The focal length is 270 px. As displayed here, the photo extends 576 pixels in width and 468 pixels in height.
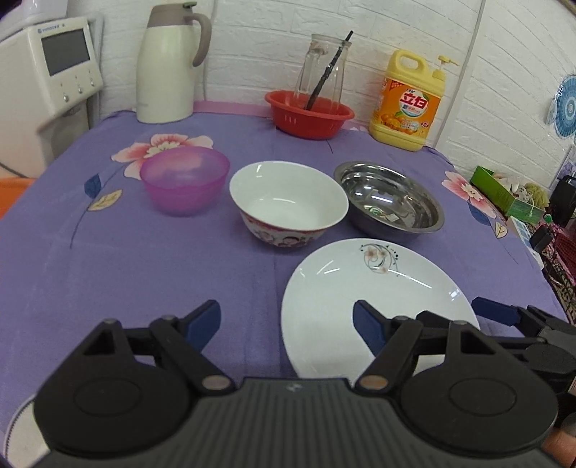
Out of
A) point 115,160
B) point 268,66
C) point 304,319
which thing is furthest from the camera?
point 268,66

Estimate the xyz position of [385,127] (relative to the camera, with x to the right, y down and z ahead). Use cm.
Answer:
(20.1, -25.6, 55.5)

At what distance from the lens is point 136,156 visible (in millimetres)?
340

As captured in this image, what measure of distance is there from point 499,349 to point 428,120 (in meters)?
0.613

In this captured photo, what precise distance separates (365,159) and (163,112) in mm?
406

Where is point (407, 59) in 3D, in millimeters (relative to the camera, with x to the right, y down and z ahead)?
(254, -414, 477)

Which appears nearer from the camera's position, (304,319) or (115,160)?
(304,319)

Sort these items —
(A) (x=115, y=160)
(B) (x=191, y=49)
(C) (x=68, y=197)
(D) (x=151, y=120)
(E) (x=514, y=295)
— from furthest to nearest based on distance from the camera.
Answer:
(D) (x=151, y=120), (B) (x=191, y=49), (A) (x=115, y=160), (E) (x=514, y=295), (C) (x=68, y=197)

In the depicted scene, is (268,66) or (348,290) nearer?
(348,290)

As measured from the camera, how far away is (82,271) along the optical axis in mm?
186

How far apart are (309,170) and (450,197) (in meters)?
0.304

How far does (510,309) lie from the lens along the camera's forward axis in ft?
0.618

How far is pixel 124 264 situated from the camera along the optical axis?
20.5 centimetres

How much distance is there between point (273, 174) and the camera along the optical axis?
0.283 m

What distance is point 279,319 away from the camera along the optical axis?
204 millimetres

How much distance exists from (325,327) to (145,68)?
1.748ft

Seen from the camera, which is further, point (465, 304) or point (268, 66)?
point (268, 66)

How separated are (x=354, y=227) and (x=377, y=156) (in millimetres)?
253

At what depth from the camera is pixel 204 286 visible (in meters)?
0.211

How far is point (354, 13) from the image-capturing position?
0.443 meters

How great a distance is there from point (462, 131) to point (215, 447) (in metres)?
0.906

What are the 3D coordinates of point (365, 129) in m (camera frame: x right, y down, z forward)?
(0.169, -0.272, 0.615)

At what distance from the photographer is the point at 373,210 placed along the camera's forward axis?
1.074 feet
